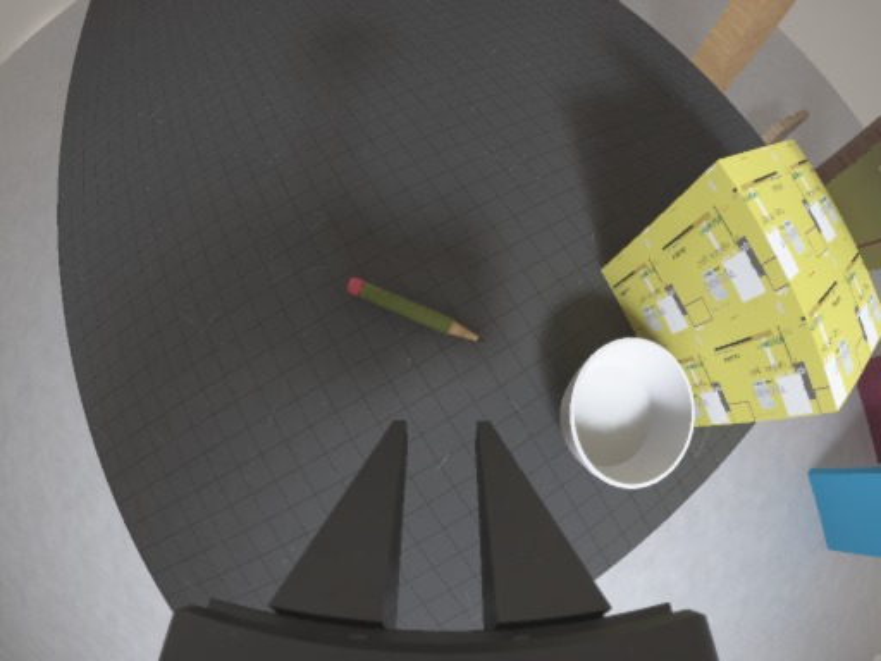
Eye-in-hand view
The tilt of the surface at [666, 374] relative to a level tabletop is 79°.
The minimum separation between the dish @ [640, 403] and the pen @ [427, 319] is 0.05 metres.
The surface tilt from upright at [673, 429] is 12°.
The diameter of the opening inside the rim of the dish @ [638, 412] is 0.08 metres.
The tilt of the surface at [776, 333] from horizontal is 90°.
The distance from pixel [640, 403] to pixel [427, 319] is 0.14 metres.
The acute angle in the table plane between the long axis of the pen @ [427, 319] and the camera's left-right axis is 23°.
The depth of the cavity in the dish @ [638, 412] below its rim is 0.03 metres.
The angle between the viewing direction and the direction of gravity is 15°.
